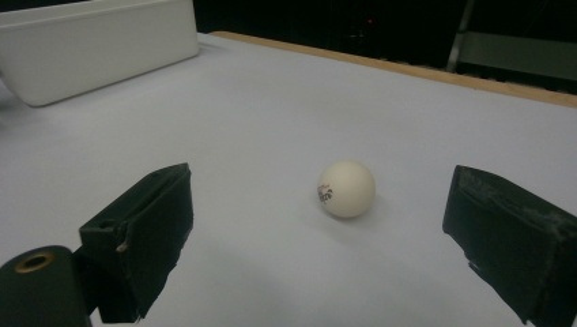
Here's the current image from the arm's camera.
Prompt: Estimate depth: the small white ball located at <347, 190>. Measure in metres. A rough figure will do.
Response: 0.19 m.

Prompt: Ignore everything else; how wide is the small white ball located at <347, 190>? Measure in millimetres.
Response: 38 mm.

